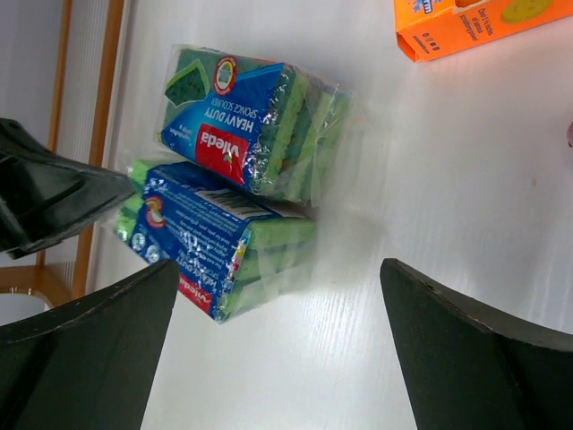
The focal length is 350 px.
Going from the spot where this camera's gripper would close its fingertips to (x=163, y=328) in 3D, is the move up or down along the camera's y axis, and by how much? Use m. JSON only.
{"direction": "down", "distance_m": 0.022}

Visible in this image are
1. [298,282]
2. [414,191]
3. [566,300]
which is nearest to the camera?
[566,300]

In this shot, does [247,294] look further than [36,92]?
No

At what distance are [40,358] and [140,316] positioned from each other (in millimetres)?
44

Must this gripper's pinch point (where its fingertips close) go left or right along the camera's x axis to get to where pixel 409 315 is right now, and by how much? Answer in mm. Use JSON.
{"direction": "right", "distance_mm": 45}

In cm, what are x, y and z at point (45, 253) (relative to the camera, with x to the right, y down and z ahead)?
(-39.6, 5.9, 57.0)

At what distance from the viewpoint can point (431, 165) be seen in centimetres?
19.8

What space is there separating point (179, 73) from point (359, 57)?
0.415 feet

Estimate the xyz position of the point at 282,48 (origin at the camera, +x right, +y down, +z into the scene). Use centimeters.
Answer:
(-0.3, -13.1, 27.1)

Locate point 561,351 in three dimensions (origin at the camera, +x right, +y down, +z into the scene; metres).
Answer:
(0.042, 0.020, 0.053)

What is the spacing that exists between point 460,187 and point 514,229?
0.03 m

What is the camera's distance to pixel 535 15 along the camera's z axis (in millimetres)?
153

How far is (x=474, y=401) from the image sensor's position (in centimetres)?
7.6

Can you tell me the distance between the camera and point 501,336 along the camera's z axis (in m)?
0.07

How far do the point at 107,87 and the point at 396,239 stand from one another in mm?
401

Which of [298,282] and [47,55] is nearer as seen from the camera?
[298,282]

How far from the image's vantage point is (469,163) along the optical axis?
18.5 cm

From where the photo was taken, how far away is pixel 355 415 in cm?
22.3

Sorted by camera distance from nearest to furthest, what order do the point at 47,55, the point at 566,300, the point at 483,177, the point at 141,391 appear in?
1. the point at 141,391
2. the point at 566,300
3. the point at 483,177
4. the point at 47,55

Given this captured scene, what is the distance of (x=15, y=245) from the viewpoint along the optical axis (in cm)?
23.8

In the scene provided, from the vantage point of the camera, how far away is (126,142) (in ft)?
1.41

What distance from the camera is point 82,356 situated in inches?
3.22

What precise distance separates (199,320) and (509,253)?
261 mm

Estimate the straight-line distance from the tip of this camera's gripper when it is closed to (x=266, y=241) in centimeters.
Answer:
4.6

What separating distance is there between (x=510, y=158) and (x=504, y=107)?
1.02 inches

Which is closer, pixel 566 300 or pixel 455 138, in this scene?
pixel 566 300

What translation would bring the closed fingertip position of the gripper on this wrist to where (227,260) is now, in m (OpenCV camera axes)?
(-0.028, 0.003, 0.042)
